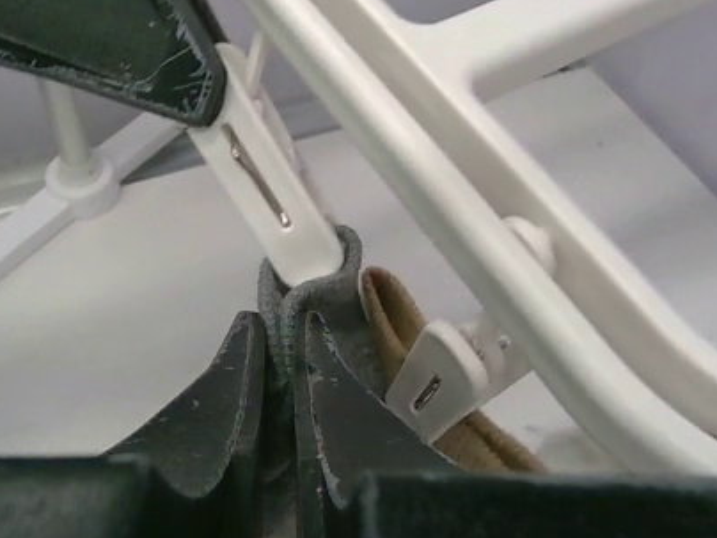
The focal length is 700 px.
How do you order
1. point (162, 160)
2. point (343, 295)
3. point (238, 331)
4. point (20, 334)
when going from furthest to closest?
point (162, 160), point (20, 334), point (343, 295), point (238, 331)

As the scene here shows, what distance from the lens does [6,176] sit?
60.0cm

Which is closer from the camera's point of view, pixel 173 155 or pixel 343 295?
pixel 343 295

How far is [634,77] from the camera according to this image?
707 millimetres

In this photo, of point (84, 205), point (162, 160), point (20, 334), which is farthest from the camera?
point (162, 160)

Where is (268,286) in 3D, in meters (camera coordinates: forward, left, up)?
(0.149, 0.019, -0.004)

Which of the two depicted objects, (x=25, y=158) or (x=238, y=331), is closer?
(x=238, y=331)

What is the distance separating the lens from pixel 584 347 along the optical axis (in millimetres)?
98

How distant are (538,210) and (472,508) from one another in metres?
0.077

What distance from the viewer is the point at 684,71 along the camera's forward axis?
0.652 m

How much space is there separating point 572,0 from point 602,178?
55.4cm

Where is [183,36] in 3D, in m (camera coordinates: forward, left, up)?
(0.127, 0.033, 0.044)

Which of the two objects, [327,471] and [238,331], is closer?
[327,471]

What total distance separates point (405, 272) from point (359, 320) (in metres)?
0.409

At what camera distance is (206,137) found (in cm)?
13.9

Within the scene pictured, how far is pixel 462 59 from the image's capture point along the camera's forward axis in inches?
4.47

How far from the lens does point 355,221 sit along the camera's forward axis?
0.587m

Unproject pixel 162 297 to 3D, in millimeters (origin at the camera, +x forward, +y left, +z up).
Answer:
(522, 150, -22)

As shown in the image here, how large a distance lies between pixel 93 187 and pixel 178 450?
0.513 metres

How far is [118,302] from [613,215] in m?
0.424

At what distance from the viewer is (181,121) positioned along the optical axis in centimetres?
13.5

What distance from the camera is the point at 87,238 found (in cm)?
54.5

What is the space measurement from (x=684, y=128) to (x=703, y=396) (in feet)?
2.090
